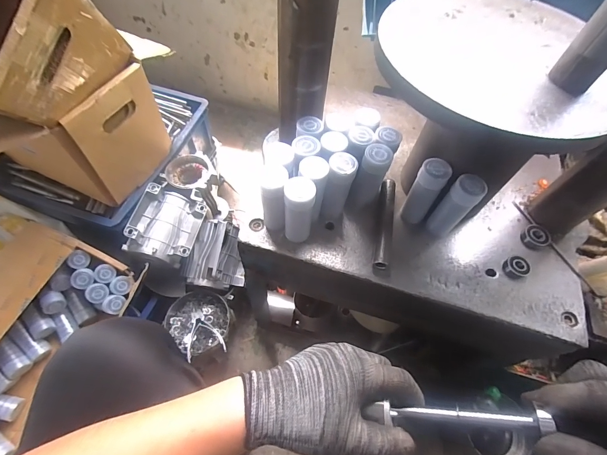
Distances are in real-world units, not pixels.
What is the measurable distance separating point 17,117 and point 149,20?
0.812 meters

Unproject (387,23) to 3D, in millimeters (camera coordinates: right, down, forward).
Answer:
(90, -219, 338)

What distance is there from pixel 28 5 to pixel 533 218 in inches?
27.30

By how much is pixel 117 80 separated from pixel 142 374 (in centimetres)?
46.4

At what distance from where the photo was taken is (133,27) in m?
1.040

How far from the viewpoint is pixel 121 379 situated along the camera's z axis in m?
0.289

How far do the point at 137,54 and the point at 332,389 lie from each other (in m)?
0.605

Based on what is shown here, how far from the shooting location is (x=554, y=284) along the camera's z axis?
0.418 m

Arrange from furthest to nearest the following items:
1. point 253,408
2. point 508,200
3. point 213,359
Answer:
1. point 213,359
2. point 508,200
3. point 253,408

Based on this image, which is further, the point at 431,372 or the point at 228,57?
the point at 228,57

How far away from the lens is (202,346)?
635 millimetres

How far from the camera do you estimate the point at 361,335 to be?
0.740 meters

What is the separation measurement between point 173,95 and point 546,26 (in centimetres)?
73.2

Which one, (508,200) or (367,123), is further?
(508,200)

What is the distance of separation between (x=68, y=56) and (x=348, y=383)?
1.743ft

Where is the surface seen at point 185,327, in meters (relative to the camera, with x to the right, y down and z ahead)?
(-0.240, 0.204, 0.642)

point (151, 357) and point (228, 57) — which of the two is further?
point (228, 57)

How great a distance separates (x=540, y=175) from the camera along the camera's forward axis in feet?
1.709

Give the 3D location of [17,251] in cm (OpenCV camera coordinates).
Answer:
(-48.9, 4.1, 53.7)

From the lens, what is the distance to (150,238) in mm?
616

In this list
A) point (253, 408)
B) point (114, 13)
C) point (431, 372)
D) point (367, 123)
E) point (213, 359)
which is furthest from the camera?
point (114, 13)

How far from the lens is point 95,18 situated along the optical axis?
0.439m

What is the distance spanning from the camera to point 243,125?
115.3cm
